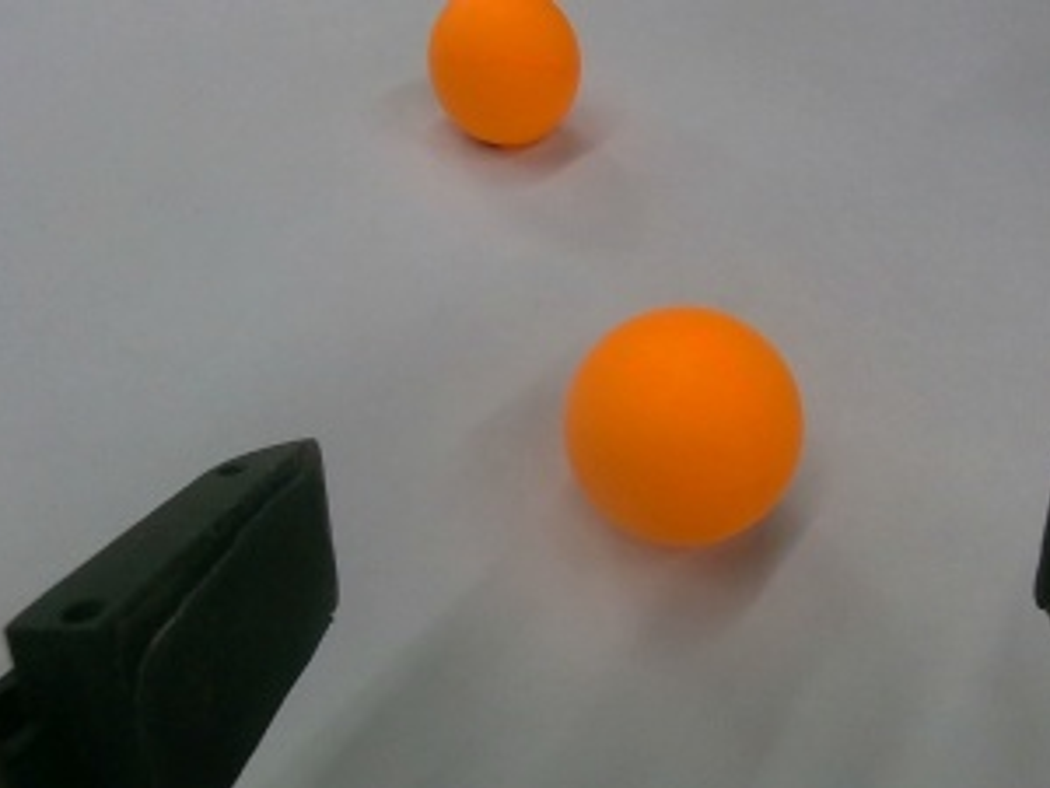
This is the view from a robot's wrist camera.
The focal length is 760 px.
* **the orange ball seen at x=684, y=429 grasp width:** 3.7 cm
